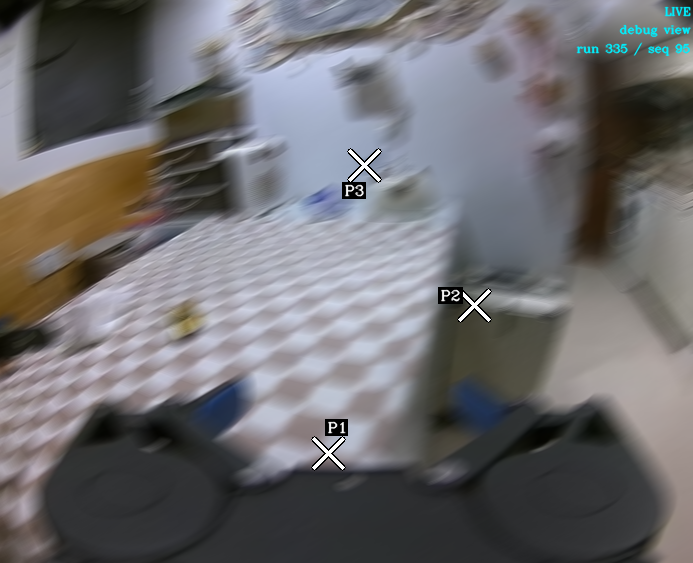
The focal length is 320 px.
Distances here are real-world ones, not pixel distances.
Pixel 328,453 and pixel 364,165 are 96.7 centimetres apart.
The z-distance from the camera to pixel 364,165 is 101.2 centimetres.
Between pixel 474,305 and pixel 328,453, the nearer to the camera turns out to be pixel 328,453.
